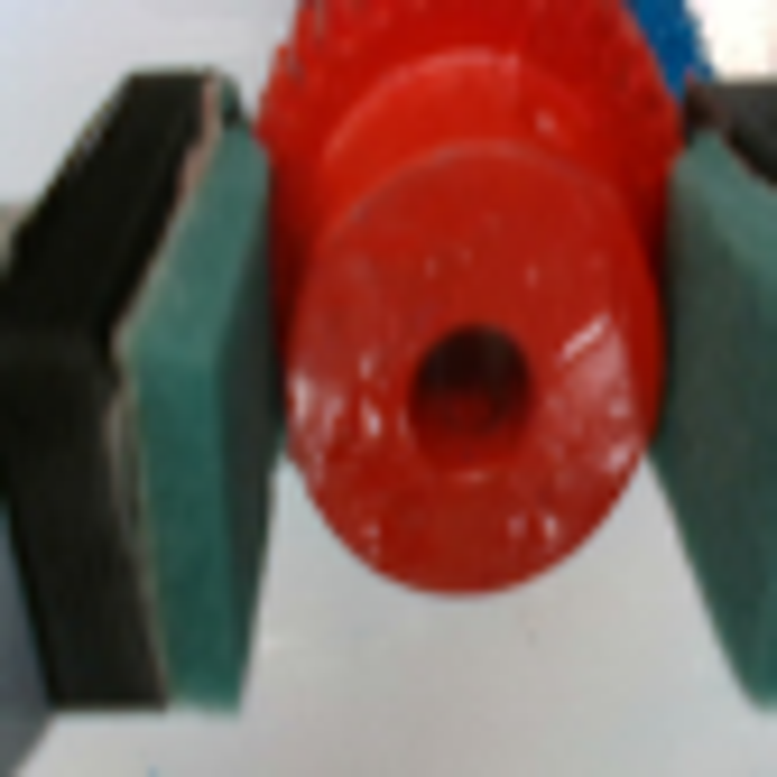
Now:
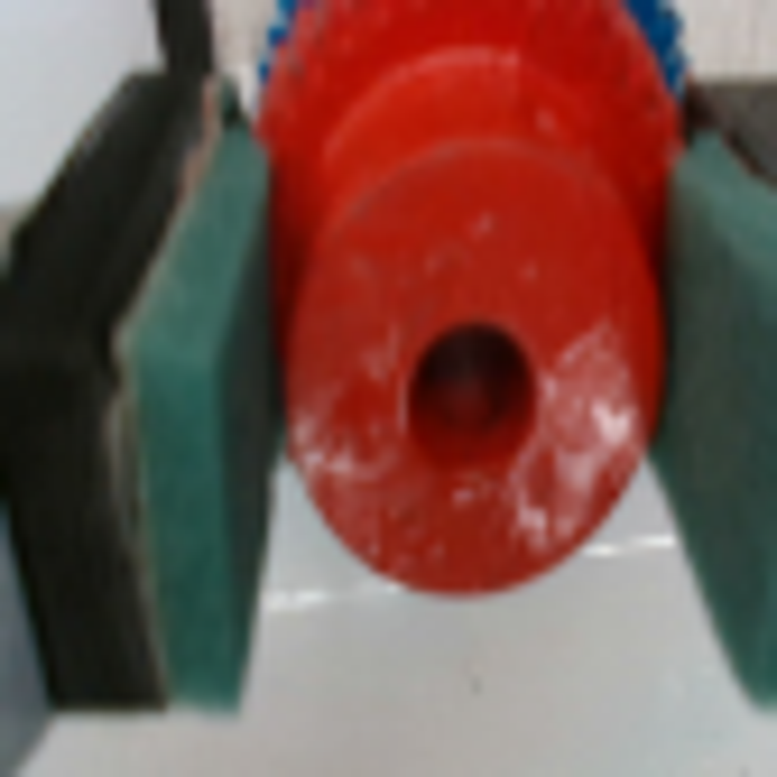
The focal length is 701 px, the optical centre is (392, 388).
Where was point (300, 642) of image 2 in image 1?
[324, 655]
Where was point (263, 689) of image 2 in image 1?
[286, 702]
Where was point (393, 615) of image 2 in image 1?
[416, 625]
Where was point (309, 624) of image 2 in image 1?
[333, 637]
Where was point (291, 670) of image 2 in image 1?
[314, 683]
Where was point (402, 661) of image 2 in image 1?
[425, 670]
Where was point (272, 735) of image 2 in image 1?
[295, 747]
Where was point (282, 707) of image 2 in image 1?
[305, 720]
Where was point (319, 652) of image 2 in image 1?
[342, 664]
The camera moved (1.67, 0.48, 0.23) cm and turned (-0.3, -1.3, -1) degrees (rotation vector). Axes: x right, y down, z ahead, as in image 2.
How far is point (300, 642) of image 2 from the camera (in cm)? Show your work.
Match in image 1: (324, 655)
Lens distortion: too large to triangulate
Depth ≈ 33.3 cm
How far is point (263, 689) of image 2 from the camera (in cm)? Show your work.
Match in image 1: (286, 702)
Lens distortion: too large to triangulate
Depth ≈ 34.2 cm
